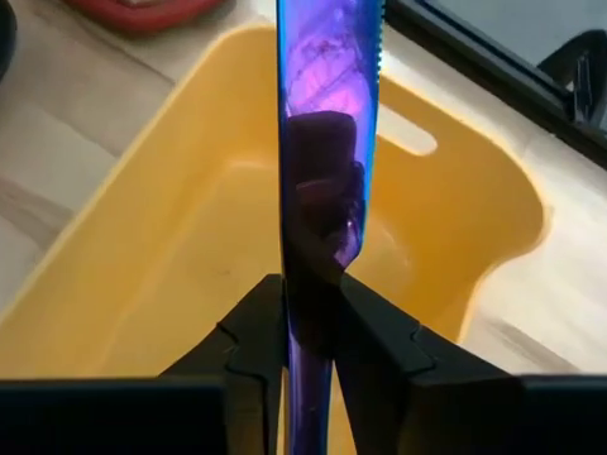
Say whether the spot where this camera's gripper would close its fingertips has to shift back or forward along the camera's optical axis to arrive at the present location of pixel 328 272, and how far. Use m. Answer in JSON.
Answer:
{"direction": "back", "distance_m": 0.026}

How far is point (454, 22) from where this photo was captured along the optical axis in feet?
0.92

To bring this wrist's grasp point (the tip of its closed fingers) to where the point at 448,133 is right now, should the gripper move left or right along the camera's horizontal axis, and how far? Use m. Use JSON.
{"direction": "right", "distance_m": 0.056}

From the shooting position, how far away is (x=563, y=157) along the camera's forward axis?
288 mm

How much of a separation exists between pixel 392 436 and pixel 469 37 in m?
0.29

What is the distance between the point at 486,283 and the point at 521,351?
4.0 centimetres

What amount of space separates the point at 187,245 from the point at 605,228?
263mm

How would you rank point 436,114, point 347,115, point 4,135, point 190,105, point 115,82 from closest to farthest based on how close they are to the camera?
point 347,115, point 190,105, point 436,114, point 4,135, point 115,82

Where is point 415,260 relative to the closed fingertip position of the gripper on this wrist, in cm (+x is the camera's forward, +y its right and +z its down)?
(11.1, 5.5, -0.1)

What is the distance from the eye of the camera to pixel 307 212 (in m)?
0.08

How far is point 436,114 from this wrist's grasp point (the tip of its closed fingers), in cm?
10.0

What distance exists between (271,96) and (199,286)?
94 millimetres

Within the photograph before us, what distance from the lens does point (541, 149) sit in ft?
0.94

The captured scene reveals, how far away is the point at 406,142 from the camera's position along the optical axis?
0.18 metres

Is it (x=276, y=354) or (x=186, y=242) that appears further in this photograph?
(x=186, y=242)

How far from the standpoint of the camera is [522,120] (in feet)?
0.95

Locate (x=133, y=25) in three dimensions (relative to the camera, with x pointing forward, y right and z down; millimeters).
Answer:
(214, -92, -109)

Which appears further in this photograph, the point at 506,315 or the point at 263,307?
the point at 506,315

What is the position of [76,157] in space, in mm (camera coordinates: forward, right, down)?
(198, -114, -35)

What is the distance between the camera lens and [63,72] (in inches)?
8.29

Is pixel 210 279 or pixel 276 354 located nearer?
pixel 276 354

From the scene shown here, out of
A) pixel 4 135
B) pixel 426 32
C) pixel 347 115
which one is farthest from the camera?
pixel 426 32

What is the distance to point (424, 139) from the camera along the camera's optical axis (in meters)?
0.18

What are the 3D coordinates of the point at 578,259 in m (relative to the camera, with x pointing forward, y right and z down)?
(0.261, 0.168, 0.020)

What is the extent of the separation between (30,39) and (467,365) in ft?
0.85

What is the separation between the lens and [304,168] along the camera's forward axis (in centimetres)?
7.6

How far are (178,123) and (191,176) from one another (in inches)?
1.64
